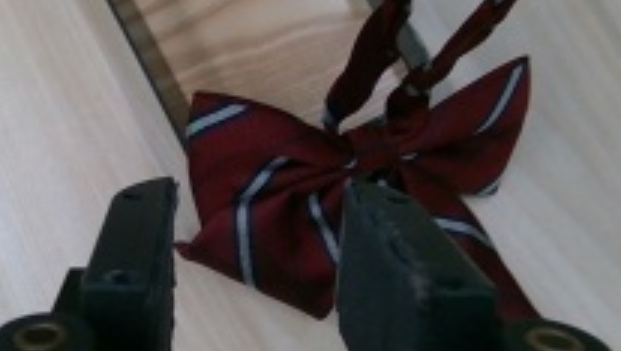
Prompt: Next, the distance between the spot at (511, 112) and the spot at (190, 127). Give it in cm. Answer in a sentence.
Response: That's roughly 11.9 cm.

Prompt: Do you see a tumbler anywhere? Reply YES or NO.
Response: NO

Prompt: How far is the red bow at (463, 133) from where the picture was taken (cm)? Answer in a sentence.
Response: I'd estimate 25.0 cm.

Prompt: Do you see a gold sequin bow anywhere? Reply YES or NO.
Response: NO

